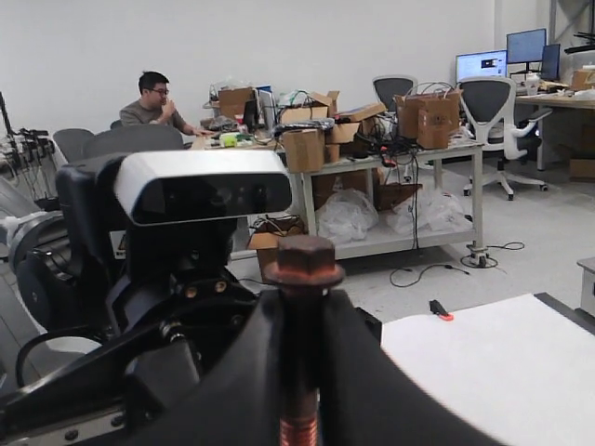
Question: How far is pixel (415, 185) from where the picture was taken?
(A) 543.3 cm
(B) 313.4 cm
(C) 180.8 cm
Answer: B

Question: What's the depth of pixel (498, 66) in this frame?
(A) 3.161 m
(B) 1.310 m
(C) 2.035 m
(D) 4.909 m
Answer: D

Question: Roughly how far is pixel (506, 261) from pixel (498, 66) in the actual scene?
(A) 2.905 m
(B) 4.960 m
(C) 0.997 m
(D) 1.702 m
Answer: A

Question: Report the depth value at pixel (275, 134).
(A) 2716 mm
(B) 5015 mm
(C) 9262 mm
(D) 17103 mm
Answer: A

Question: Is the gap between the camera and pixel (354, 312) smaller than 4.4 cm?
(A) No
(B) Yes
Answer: A

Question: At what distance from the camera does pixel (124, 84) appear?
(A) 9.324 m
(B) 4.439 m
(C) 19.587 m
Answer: B

